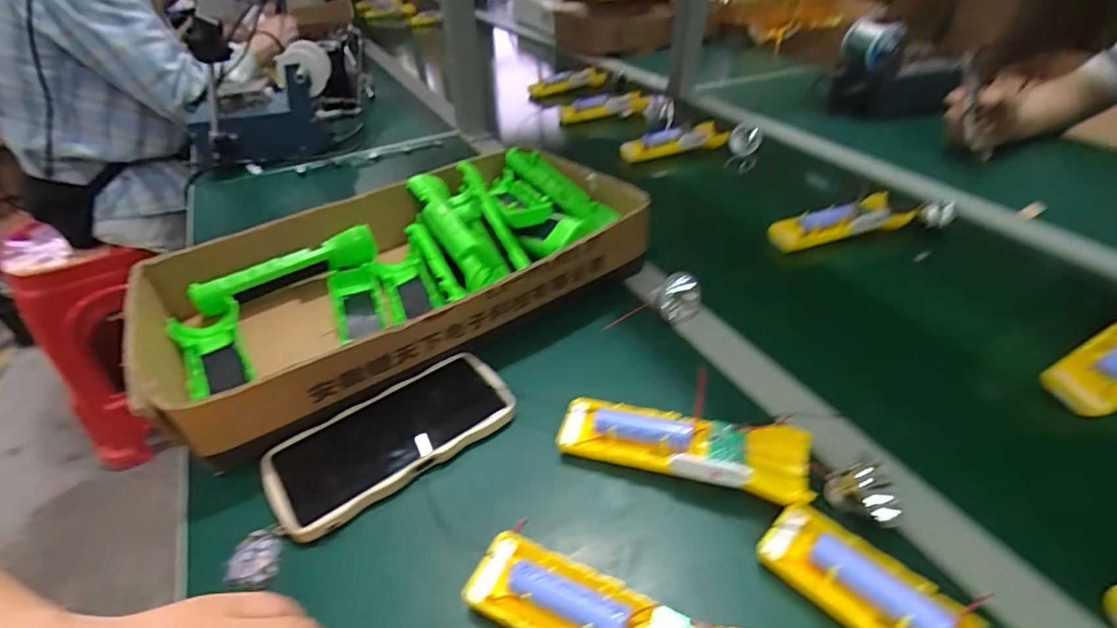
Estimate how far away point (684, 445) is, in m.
0.342
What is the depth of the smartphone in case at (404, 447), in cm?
38.7
